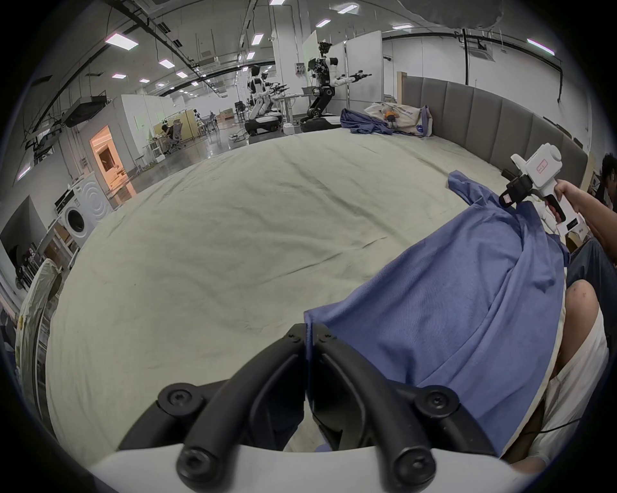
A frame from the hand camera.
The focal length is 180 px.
How long would a straight line from the spot at (x=429, y=120) to the spot at (x=447, y=282) be (centimetres)?
Answer:
99.5 centimetres
How long would a straight line from the spot at (x=437, y=228) to the spot at (x=191, y=353) be (centimetres)?
Answer:
39.1 centimetres
How long would a straight line from the spot at (x=175, y=165) to the spot at (x=395, y=278) be (centimetres)?
Answer:
462.0 centimetres
Estimate the camera's range to the spot at (x=353, y=237). (Unit: centimetres)
Answer:
25.8 centimetres
